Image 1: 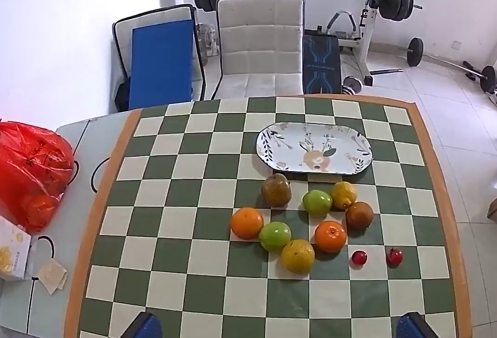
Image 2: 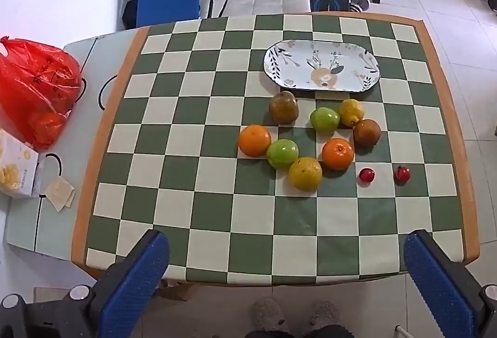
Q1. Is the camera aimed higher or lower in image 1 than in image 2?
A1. higher

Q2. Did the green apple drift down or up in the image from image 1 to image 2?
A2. up

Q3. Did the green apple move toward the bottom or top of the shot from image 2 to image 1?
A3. bottom

